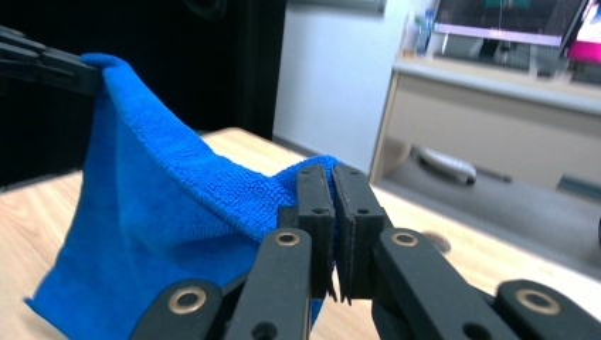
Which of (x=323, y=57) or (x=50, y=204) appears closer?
(x=50, y=204)

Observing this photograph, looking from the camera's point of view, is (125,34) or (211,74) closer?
(125,34)

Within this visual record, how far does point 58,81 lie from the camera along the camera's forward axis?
0.772 ft

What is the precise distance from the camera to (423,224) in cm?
51.9

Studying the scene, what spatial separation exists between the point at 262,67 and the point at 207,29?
1.149ft

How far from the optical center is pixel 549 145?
122.3 cm

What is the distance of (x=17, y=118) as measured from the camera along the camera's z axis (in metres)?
1.07

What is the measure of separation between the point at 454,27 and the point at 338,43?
0.57 m

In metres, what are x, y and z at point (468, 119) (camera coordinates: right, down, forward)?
(0.757, -0.224, 1.376)

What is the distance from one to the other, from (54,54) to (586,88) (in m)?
1.62

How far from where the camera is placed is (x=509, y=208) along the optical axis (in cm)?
171.2

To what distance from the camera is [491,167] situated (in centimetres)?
139.2

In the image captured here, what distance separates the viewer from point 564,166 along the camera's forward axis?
47.92 inches

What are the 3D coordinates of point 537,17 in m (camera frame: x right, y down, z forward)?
(1.017, -0.650, 1.306)

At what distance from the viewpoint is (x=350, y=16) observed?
150.4cm

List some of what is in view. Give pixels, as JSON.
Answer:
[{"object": "blue terry cloth", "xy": [152, 234]}]

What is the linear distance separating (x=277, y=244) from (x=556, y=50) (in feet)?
5.88

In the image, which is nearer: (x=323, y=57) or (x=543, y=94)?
(x=543, y=94)
